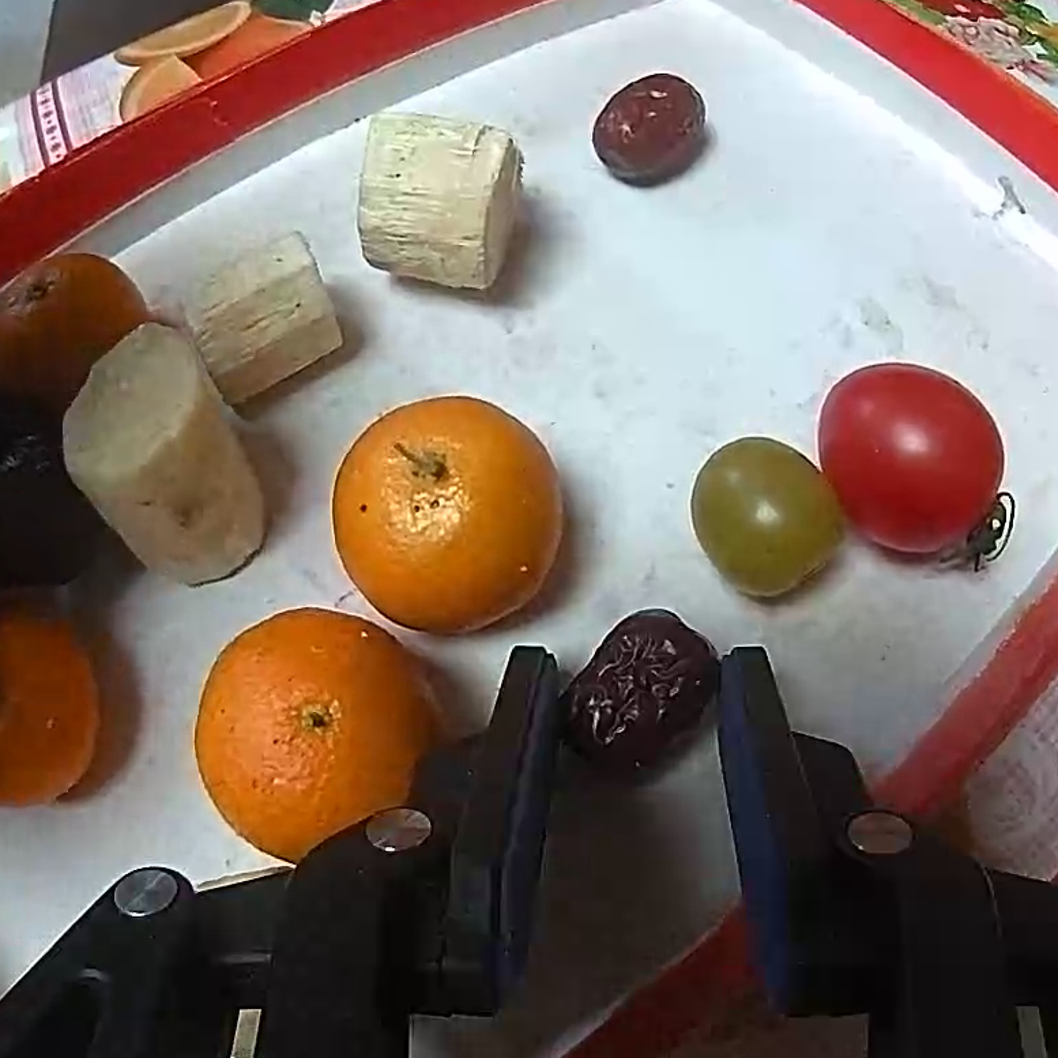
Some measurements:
Query: Suppose a caption reads 'the red tomato at x=911, y=456 appears on the right side of the oranges'. Is the caption in error?
Result: no
Query: If the red tomato at x=911, y=456 stays put and the oranges is nudged sideways toward it, is the oranges nudged left or right?
Result: right
